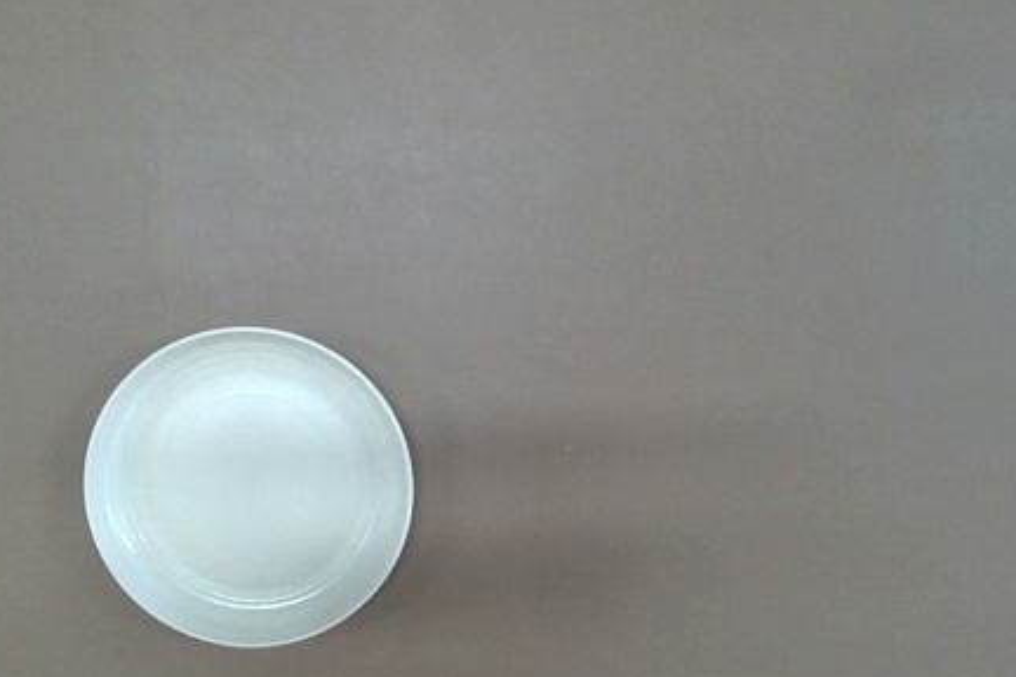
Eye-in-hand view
(1) What does the beige plate @ (x=245, y=487) measure across? Round it.
Solution: 20 centimeters
(2) What depth does the camera see the beige plate @ (x=245, y=487) at? Round it.
Solution: 57 centimeters
